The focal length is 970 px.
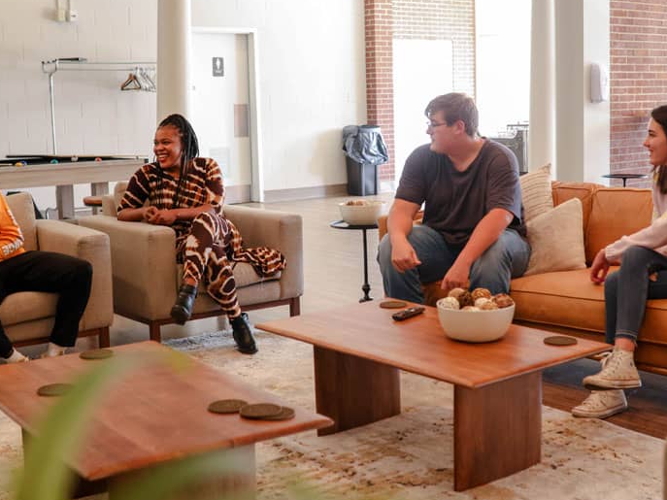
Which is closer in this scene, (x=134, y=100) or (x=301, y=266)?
(x=301, y=266)

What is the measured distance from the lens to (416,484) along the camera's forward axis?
289 centimetres

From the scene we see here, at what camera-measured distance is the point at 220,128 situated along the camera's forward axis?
10867 mm

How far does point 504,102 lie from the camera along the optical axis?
13.5m

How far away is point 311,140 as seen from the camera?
1147cm

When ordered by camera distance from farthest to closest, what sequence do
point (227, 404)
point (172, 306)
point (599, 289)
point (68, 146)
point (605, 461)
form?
point (68, 146)
point (172, 306)
point (599, 289)
point (605, 461)
point (227, 404)

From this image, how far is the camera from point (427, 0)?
1259cm

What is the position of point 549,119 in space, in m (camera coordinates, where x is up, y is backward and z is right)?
(1.08, -7.98, 1.78)

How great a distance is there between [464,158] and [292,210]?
6.17 meters

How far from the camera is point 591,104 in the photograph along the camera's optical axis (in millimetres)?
8179

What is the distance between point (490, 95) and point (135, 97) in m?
5.56

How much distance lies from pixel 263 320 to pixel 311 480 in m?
2.39

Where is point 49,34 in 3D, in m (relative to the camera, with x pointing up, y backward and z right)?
(2.09, -9.41, -2.75)

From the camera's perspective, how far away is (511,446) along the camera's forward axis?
9.60ft

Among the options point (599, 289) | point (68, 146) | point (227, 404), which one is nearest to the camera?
point (227, 404)

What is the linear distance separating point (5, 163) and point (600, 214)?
4.30m

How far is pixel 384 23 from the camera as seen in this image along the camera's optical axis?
1158 cm

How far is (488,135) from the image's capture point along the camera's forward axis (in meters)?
13.1

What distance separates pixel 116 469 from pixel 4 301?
6.88 ft

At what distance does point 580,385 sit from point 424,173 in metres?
1.11

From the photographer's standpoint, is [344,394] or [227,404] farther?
[344,394]

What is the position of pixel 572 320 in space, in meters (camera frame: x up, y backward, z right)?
(-0.28, -3.78, 0.93)
